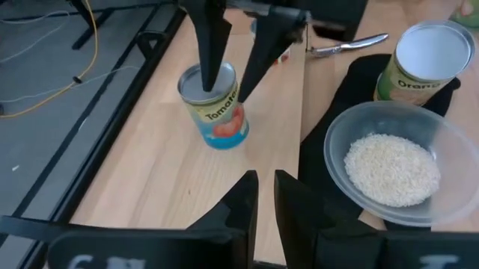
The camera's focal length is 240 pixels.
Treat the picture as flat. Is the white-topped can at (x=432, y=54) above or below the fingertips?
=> In the picture, the white-topped can at (x=432, y=54) is above the fingertips.
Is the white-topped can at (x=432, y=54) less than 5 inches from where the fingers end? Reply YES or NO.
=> NO.
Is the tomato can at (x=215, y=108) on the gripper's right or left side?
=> Going by the photo, left.
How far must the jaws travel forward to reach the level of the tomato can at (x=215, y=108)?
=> Approx. 15.9 centimetres.
